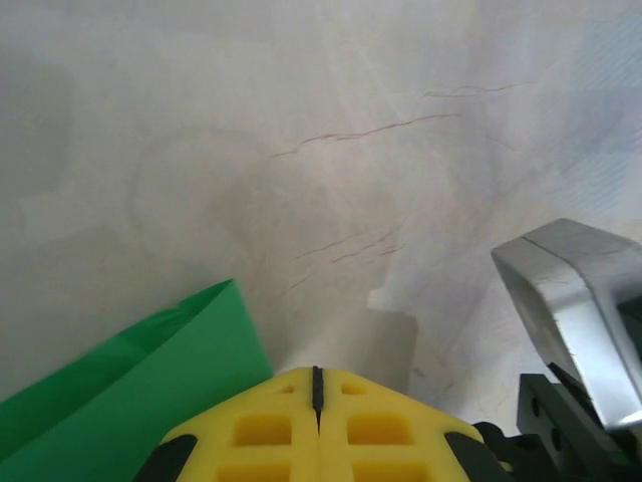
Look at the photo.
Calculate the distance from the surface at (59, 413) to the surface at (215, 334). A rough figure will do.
Best guess: 30 millimeters.
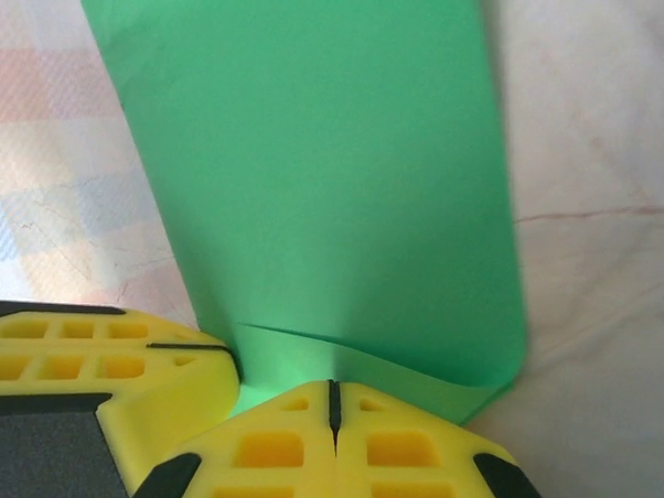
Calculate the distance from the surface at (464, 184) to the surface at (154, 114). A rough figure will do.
Best guess: 85 millimeters.
